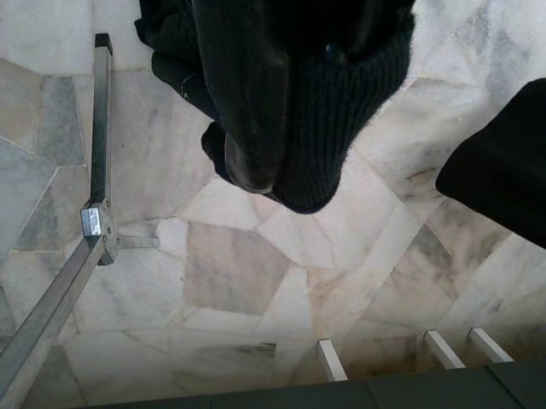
point <101, 138> z-depth (millimetres):
477
the black knitted cloth at <350, 101> to point <153, 203> dist (millimetres):
697
point <130, 165> depth value (millimetres):
683
how much farther point <354, 358> is than the black knitted cloth at <350, 101> (millimetres):
1007
camera range to point <153, 203> (millimetres):
731
viewer distance to point <94, 123> (millimetres):
486
point <60, 135> vs point <355, 77> closest:
point <355, 77>
